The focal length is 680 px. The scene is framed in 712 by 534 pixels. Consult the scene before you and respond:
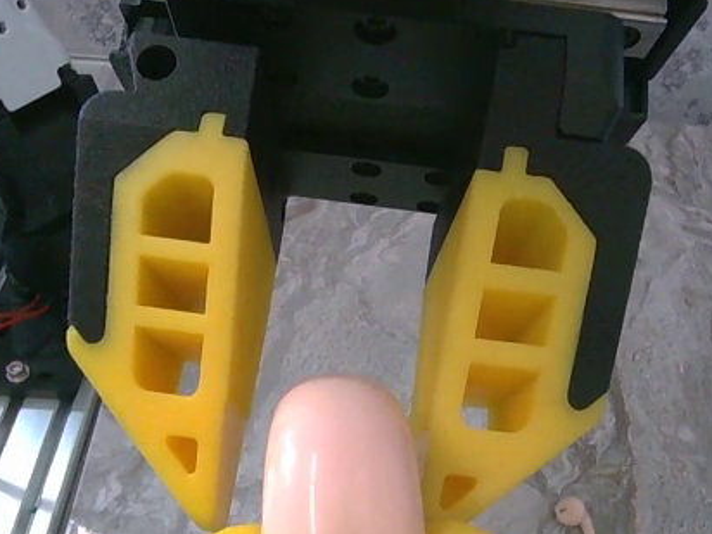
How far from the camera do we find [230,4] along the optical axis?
0.350 ft

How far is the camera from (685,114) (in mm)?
741

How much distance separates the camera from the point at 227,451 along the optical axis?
0.344 feet

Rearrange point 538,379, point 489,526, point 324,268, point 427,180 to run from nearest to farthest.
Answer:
point 538,379, point 427,180, point 489,526, point 324,268

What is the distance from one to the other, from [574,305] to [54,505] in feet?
1.129

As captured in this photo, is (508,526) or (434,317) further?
(508,526)

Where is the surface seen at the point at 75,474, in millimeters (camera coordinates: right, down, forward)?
(-161, 119, 375)

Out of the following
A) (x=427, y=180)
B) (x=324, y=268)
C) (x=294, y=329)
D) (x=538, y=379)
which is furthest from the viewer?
(x=324, y=268)

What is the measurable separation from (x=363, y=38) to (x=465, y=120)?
0.026 meters

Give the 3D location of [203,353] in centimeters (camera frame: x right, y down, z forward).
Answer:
(-2.3, 1.3, 10.2)

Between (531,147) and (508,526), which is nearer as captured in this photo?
(531,147)

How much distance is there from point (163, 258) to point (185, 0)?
4.1cm

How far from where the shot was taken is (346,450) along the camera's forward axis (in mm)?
79

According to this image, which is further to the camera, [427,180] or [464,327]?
[427,180]

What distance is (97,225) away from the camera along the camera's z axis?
0.332 feet

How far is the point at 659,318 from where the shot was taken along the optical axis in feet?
1.614

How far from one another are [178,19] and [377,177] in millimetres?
51

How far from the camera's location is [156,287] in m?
0.105

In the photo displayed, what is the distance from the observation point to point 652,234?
1.836 feet

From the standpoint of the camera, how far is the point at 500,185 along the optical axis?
102 millimetres

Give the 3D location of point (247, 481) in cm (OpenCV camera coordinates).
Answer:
(-6.1, 12.1, 37.3)

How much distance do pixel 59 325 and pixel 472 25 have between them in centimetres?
39.0

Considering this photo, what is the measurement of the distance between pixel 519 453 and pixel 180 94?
0.075 metres
